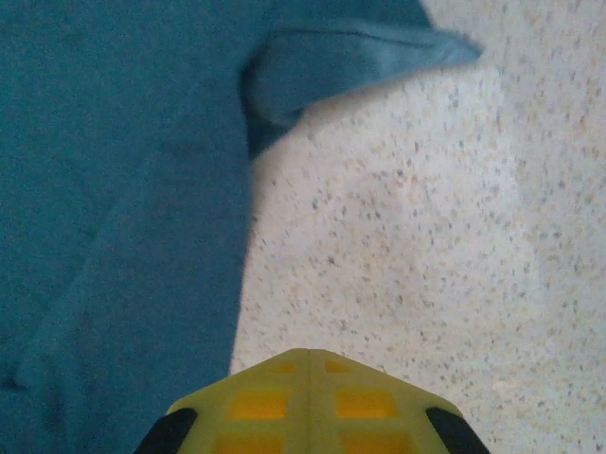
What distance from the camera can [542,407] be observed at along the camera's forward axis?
0.191 meters

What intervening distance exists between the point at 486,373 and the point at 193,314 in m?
0.166

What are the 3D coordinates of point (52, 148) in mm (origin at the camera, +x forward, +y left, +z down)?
(226, 155, -51)

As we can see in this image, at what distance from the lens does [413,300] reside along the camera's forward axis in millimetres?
197

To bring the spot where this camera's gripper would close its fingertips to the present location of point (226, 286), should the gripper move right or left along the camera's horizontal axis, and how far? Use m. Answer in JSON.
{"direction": "left", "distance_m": 0.046}

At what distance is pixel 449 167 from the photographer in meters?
0.188

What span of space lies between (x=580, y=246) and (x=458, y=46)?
116mm

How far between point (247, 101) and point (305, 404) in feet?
0.571

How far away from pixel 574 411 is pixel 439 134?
158 millimetres

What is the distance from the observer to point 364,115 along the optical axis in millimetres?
193

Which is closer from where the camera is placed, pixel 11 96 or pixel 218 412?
pixel 218 412

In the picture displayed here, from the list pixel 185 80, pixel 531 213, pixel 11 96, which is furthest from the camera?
pixel 11 96

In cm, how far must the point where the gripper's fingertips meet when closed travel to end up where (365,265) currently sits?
11.3

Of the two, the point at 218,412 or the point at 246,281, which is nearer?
the point at 218,412

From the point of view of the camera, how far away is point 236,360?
219 mm

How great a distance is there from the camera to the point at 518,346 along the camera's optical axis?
7.47 inches

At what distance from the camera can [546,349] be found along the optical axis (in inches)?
7.38

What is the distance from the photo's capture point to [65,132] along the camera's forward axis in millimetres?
223

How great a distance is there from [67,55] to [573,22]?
27.1 cm

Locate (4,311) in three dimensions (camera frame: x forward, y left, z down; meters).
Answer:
(0.243, 0.199, 0.054)

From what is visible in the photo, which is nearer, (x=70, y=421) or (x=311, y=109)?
(x=311, y=109)

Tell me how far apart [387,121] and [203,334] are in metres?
0.159

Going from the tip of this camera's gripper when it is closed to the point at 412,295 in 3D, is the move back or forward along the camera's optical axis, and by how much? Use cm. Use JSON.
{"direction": "forward", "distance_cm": 10.4}

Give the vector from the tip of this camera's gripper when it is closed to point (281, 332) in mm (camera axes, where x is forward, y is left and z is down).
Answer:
(119, 14, 24)

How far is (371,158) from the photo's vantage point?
194mm

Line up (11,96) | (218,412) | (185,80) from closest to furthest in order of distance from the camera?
(218,412)
(185,80)
(11,96)

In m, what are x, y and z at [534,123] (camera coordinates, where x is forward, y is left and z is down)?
(0.179, -0.112, -0.053)
